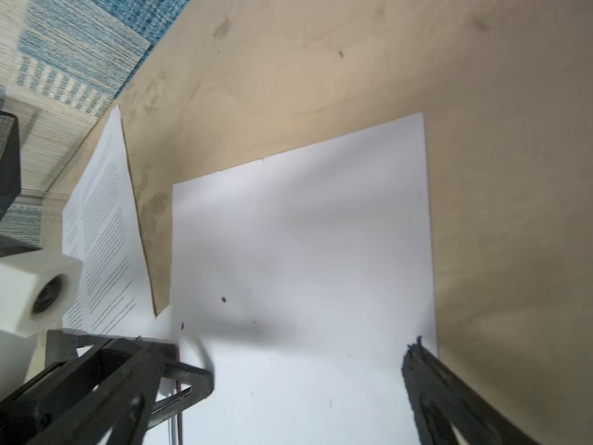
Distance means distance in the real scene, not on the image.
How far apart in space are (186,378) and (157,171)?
0.620 feet

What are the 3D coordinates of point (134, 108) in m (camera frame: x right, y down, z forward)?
(-0.209, -0.137, 0.308)

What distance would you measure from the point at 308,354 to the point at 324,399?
0.021 m

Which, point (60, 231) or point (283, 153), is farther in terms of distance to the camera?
point (60, 231)

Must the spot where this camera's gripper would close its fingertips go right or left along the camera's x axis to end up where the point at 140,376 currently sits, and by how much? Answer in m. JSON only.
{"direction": "left", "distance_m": 0.045}

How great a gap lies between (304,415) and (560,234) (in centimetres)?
13.7

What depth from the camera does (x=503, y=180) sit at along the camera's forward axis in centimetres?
10.0

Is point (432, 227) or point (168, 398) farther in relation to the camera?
point (168, 398)

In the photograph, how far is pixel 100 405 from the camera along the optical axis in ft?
0.208

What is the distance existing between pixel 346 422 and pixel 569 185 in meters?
0.129

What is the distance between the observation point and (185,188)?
0.225m

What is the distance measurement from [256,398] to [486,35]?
21.1 cm

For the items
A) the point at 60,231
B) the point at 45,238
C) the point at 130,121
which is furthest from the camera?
the point at 45,238

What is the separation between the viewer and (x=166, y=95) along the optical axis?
0.860 ft

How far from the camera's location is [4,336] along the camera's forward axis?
4.39 inches

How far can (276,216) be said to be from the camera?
0.161 metres

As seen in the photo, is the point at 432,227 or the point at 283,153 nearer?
the point at 432,227

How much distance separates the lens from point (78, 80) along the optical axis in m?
0.352

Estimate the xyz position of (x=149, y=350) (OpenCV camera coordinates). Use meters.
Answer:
(-0.053, 0.043, 0.087)

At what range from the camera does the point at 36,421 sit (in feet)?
0.401

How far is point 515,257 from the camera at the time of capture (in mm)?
97

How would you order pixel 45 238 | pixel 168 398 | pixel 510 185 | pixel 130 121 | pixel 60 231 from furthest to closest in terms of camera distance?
pixel 45 238 > pixel 60 231 > pixel 130 121 > pixel 168 398 > pixel 510 185

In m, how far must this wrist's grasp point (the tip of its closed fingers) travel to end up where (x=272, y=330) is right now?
0.063

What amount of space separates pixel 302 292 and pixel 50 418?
0.154 meters

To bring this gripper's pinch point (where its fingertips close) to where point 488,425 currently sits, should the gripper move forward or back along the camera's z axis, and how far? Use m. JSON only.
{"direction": "back", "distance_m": 0.032}

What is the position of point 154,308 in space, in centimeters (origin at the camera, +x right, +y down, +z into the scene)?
(-14.0, 7.9, 23.8)

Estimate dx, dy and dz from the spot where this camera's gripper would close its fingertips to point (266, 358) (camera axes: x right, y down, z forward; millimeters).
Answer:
(-12, 30, 62)
